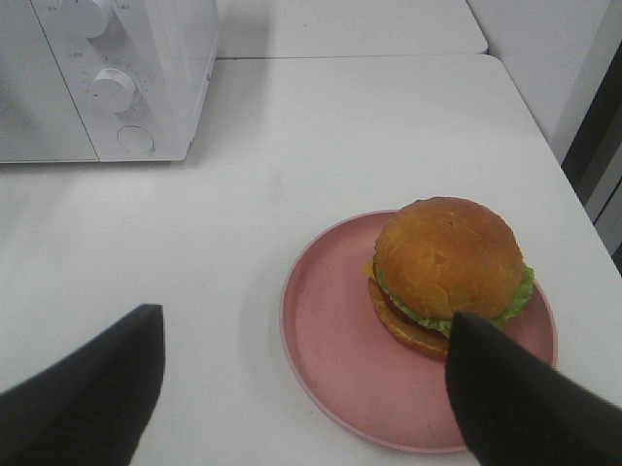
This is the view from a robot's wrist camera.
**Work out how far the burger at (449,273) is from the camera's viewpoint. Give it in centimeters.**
32.1

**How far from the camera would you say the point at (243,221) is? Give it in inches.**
18.9

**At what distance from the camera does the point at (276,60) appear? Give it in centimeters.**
69.4

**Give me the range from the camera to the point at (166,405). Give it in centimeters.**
35.6

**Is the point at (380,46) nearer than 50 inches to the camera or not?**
Yes.

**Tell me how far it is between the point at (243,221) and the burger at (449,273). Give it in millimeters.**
226

